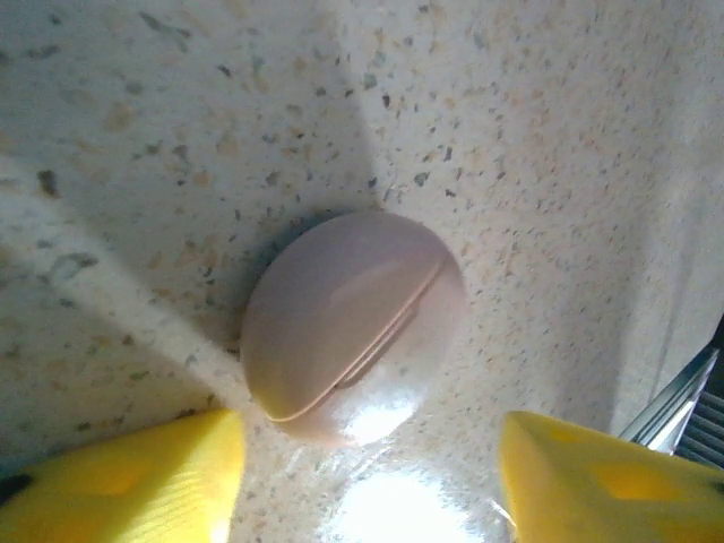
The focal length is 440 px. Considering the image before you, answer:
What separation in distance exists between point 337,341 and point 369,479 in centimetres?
7.7

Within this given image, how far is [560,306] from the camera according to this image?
0.179 meters

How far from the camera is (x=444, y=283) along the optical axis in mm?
87

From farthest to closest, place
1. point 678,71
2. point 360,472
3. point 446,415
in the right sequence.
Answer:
point 678,71, point 446,415, point 360,472

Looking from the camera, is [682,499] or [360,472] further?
[360,472]

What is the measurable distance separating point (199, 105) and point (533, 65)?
3.49 inches

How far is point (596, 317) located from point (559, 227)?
81mm

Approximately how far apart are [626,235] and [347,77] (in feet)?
0.561

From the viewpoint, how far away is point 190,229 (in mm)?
72

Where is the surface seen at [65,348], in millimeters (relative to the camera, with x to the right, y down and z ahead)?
(-45, 12, 67)

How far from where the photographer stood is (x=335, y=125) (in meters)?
0.083

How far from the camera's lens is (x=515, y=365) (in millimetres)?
172

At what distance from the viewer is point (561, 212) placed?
15.2cm

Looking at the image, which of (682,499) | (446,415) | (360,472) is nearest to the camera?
(682,499)

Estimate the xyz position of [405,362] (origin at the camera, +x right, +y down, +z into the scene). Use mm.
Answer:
(9, 18, 87)

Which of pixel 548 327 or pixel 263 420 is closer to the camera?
pixel 263 420

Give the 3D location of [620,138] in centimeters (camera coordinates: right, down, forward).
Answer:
(9.5, -4.9, 16.1)

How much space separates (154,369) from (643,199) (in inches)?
8.21

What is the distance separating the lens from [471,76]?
0.101m

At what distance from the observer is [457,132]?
4.12 inches

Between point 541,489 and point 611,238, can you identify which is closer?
point 541,489

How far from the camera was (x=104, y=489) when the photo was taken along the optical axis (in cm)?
6.2

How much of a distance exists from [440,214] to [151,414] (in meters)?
0.078
